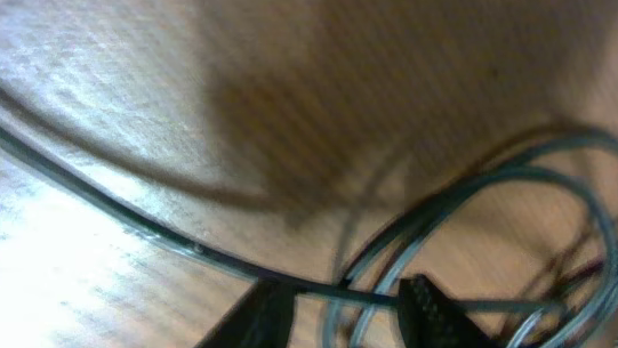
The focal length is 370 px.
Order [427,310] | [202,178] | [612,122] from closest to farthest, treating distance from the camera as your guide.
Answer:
[427,310]
[202,178]
[612,122]

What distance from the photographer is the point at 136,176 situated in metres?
0.096

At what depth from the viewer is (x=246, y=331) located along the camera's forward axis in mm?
67

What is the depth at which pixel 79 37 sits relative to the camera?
80mm

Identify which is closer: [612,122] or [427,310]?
[427,310]

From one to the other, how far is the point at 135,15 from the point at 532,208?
0.140 meters

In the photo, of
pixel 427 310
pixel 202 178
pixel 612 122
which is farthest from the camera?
pixel 612 122

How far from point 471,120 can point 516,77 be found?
1.9 cm

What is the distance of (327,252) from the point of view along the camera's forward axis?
121mm

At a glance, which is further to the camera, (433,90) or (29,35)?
(433,90)

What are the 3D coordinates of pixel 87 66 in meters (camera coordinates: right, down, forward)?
(-0.048, -0.023, 0.083)

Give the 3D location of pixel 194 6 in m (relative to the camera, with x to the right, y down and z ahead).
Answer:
(-0.025, -0.037, 0.082)

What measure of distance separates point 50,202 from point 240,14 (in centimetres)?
6.5

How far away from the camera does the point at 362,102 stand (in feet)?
0.329

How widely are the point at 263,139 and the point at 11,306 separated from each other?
8.0 centimetres

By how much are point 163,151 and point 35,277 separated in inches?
1.93

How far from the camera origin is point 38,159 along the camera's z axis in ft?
0.293

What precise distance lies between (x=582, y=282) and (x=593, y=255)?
16 millimetres

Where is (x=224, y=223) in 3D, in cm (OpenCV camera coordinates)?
(-2.4, 1.4, 10.7)

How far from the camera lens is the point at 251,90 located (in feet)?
0.303

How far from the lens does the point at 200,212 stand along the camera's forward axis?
0.342 feet

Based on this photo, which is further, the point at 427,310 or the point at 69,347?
the point at 69,347

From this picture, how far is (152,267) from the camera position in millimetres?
109
